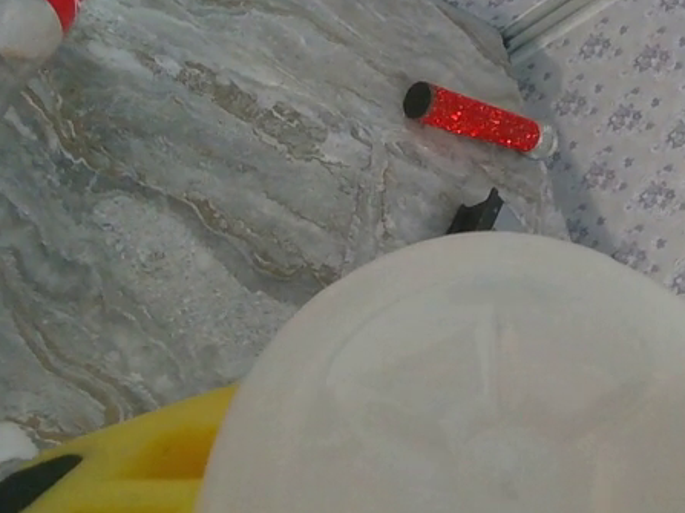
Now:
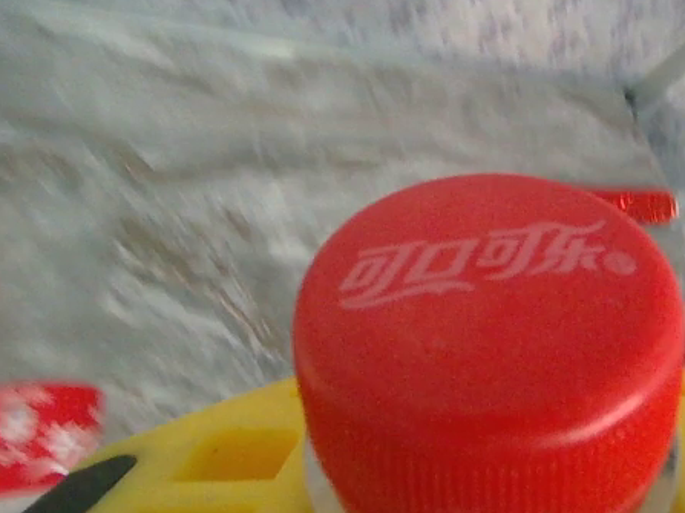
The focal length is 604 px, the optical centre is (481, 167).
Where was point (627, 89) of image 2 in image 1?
[505, 31]
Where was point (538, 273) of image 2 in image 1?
moved
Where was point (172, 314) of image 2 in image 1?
out of view
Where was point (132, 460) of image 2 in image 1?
on the gripper
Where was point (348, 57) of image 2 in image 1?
out of view
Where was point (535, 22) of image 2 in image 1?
out of view
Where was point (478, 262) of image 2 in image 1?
moved
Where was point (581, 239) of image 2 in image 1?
moved
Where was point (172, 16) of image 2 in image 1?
out of view
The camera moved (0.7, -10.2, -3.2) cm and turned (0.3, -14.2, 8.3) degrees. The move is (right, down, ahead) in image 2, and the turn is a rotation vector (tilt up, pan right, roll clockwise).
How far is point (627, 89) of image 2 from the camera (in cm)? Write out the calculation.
Same point in image 1: (505, 31)
Lens distortion: small
With the camera's turn undone = (505, 31) rotated by (-0.3, 14.2, -8.3) degrees = (638, 16)
Shift in y = 16 - 89 = -73 px
Pixels from centre = 16 - 167 = -151 px
Depth = (focal length * move down - pixels from centre * move ahead) / shift = (604 * (-10.2) - (-151) * (-3.2)) / (-73) = (-6160.8 - 483.2) / (-73) = -6644 / (-73) = 91.0 cm
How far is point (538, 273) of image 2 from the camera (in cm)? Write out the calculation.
Same point in image 1: it moved, so can't triangulate
Depth by eye: about 6.2 cm
